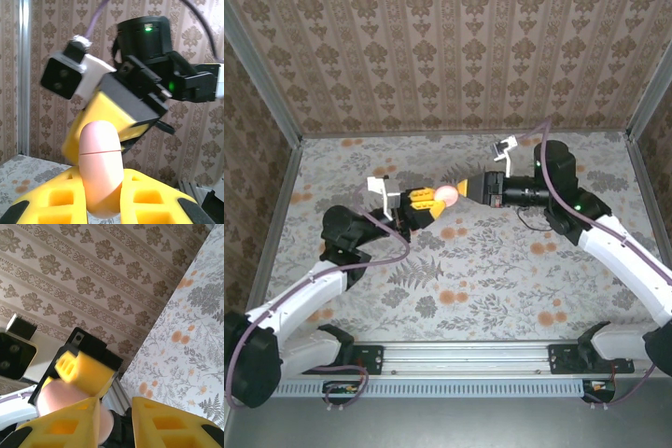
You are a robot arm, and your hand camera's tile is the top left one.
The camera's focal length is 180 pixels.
Operator: Which is further off, the pink charging case at (100, 170) or pixel (210, 73)?
a: pixel (210, 73) b: the pink charging case at (100, 170)
Robot: a
Operator: Guess how far pixel (18, 177) is from the lens.
a: 25.4in b: 16.2in
Robot: a
Operator: From the camera, how far is pixel (35, 31)?
a: 30.2in b: 15.8in c: 57.6in
Robot: a
Operator: For this image, determine the depth of pixel (25, 125).
a: 17.3in b: 33.0in c: 9.1in d: 63.0in
Robot: b
Operator: Would you say pixel (29, 124) sits under 55in away from the camera?
a: Yes b: No
Robot: a
Operator: Estimate how far from the lens pixel (12, 155) is.
a: 17.8in b: 32.2in
Robot: b
Operator: Along the viewing direction, how far away is pixel (121, 49)?
a: 5.0in b: 9.7in
Robot: b
